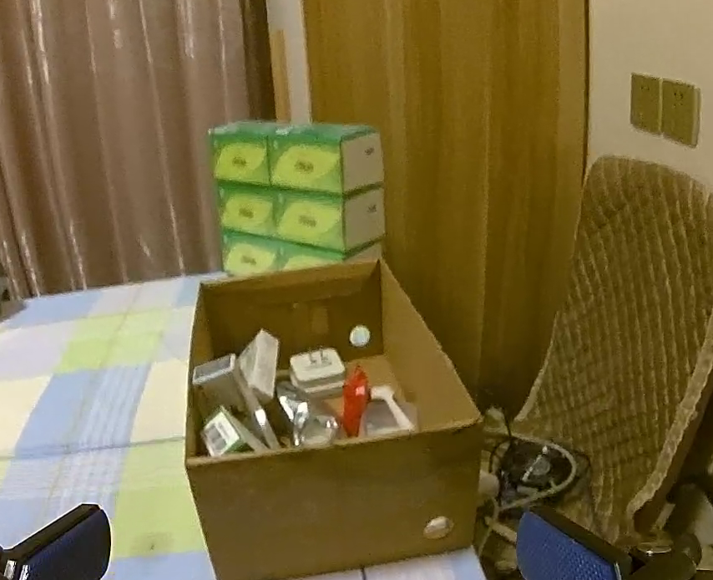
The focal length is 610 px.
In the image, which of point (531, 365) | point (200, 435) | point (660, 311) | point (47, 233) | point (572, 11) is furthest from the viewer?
point (47, 233)

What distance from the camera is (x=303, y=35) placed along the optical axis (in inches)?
37.52

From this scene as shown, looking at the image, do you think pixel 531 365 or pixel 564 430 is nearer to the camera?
pixel 564 430

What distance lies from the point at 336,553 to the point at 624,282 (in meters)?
0.675

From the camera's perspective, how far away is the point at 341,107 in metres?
0.993

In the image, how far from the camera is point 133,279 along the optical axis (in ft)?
6.323

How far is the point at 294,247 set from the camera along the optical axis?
925mm

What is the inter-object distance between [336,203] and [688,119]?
1.745 feet

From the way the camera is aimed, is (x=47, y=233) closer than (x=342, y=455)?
No

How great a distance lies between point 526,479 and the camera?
988mm

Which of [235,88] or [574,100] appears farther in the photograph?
[235,88]

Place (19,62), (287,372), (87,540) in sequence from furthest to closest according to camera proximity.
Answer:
(19,62) > (287,372) > (87,540)

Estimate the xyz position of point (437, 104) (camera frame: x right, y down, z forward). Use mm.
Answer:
(139, -313, 1021)

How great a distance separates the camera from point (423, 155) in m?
1.049

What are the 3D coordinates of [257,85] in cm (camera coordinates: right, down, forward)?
(-27.8, -59.8, 174.3)

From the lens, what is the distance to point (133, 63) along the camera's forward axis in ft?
5.433

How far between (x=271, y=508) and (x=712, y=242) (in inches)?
24.51

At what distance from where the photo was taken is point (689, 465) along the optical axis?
799mm

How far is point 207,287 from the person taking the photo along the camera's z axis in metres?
0.697

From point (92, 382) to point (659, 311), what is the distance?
78.6 centimetres

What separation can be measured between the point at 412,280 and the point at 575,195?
1.171 ft

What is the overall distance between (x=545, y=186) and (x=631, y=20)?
358 millimetres

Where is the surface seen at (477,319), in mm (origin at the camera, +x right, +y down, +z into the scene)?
(235, 55, 1197)
